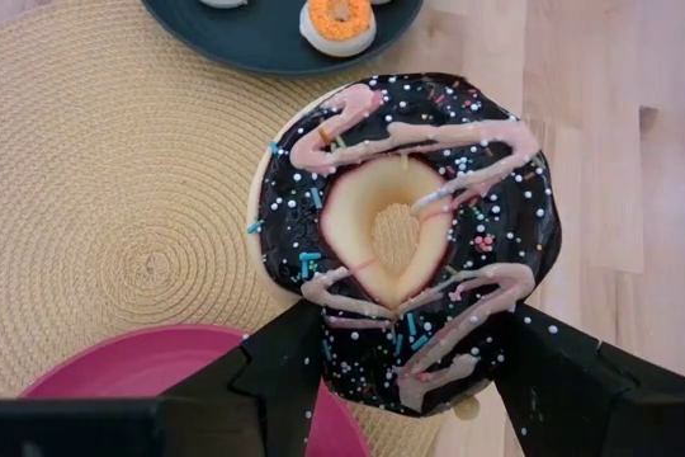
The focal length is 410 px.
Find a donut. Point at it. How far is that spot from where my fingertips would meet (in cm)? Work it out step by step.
Where the fingertips would meet: at (400, 304), depth ≈ 11.0 cm
Donut: at (405, 140), depth ≈ 9.1 cm
Ahead = object depth - fingertip depth = 9.1 - 11.0 = -1.9 cm
Right of the fingertips ≈ -0.1 cm
Down from the fingertips ≈ -4.0 cm
Total distance = √(ahead² + right² + down²) = √((-1.9)² + (-0.1)² + (-4.0)²) = 4.4 cm
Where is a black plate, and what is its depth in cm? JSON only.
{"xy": [247, 37], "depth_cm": 26.6}
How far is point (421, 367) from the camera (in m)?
0.09
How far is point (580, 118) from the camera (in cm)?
29.7
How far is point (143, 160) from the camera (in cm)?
24.7
